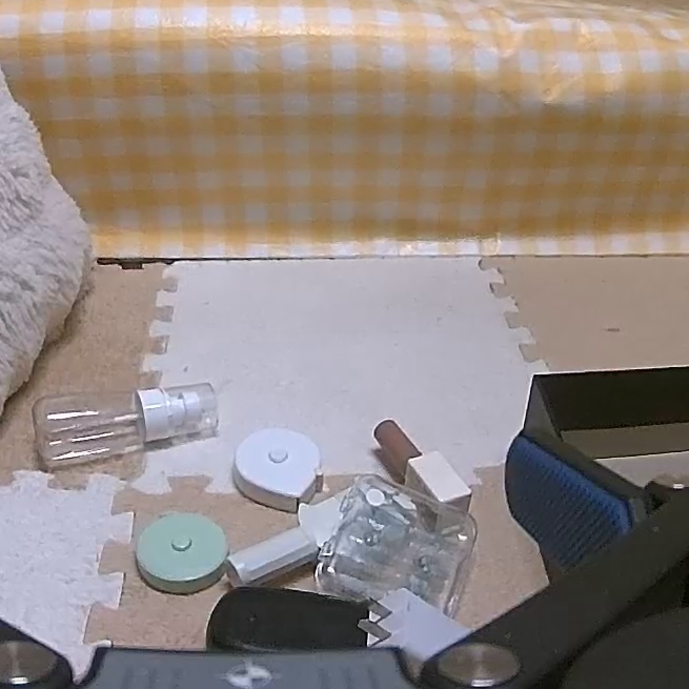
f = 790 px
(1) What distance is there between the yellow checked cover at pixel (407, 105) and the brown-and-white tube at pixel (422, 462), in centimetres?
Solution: Best guess: 30.7 centimetres.
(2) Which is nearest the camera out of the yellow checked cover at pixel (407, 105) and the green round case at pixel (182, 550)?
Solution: It's the green round case.
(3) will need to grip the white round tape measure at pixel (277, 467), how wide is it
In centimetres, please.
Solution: My estimate is 5.2 centimetres.
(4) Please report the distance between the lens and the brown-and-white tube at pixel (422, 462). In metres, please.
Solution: Roughly 0.421 metres from the viewpoint.
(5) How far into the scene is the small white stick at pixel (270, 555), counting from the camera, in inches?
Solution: About 14.6 inches.
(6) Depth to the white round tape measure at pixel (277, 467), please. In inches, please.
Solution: Roughly 17.4 inches from the viewpoint.
